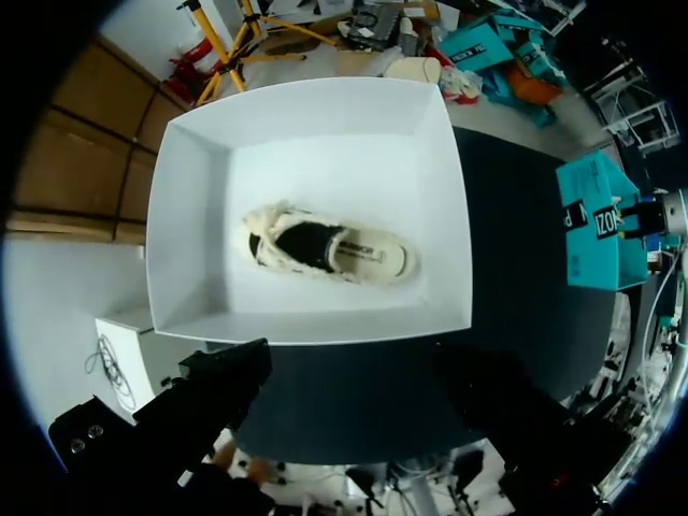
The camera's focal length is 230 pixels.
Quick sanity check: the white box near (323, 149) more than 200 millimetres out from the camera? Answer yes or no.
Yes.
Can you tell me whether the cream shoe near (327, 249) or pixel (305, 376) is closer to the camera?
The cream shoe near (327, 249).
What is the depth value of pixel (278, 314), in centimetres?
33.5 centimetres.
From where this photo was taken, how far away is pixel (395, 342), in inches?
13.6 inches.
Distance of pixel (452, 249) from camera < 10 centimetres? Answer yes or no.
No.
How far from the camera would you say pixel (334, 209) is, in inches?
13.4 inches.
